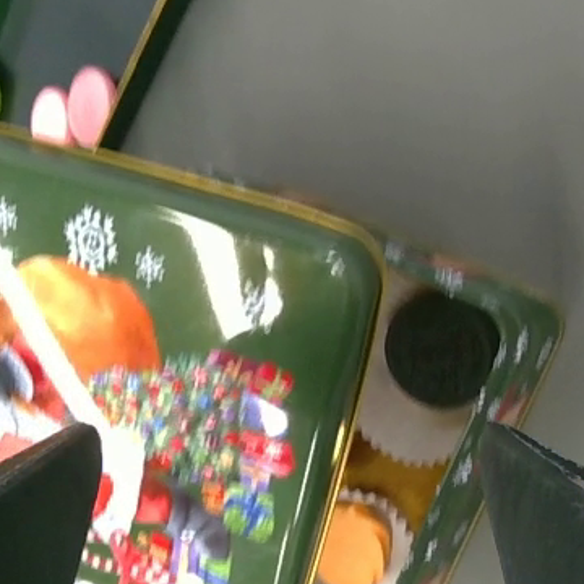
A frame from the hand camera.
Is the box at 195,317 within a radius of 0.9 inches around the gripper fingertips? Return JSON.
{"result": false}
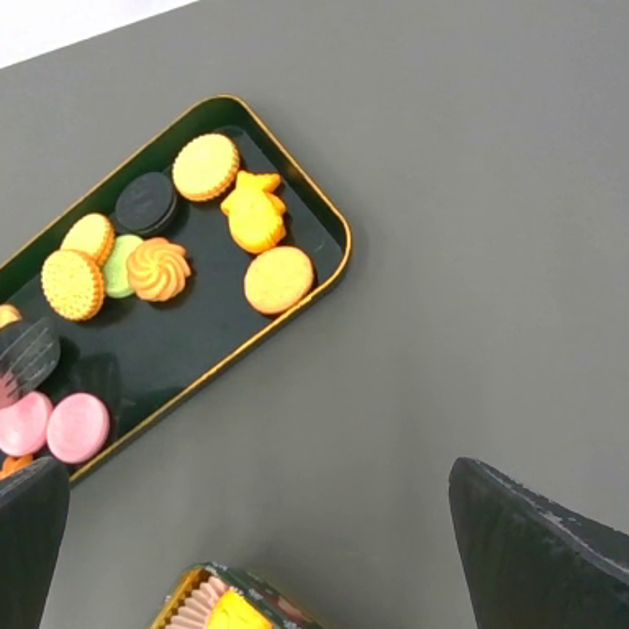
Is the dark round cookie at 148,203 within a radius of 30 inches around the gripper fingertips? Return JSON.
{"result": true}
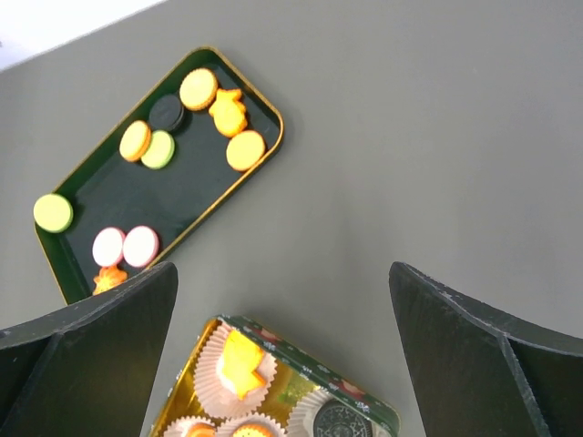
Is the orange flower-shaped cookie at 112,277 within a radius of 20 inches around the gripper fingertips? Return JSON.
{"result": true}
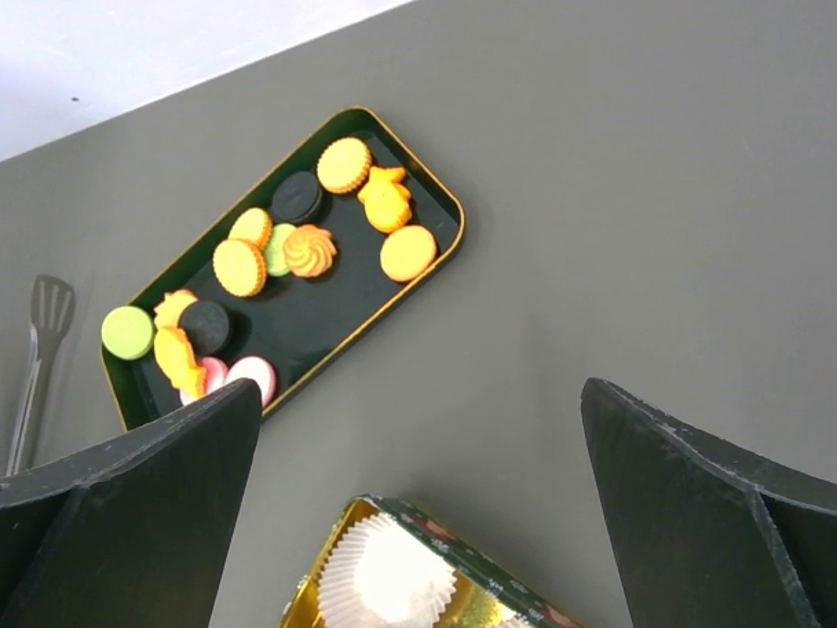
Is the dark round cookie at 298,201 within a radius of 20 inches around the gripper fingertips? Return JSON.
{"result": true}
